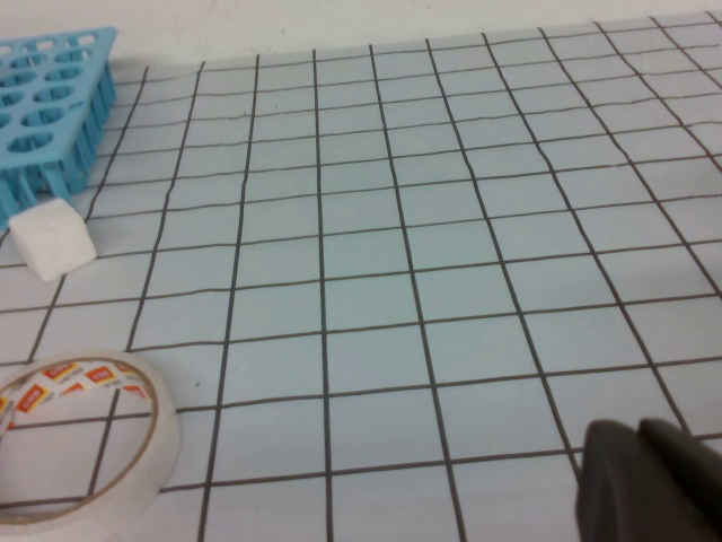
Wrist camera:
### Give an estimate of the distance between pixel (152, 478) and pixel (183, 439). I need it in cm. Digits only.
2.1

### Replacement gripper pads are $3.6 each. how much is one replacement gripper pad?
$3.6

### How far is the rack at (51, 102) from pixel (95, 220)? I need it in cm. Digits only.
7.7

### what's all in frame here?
A roll of tape, a small pale block, part of a rack with holes, a tiled surface with dark grid lines, and a dark gripper part at the edge.

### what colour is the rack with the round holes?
Light blue

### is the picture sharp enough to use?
Usable, but a bit soft

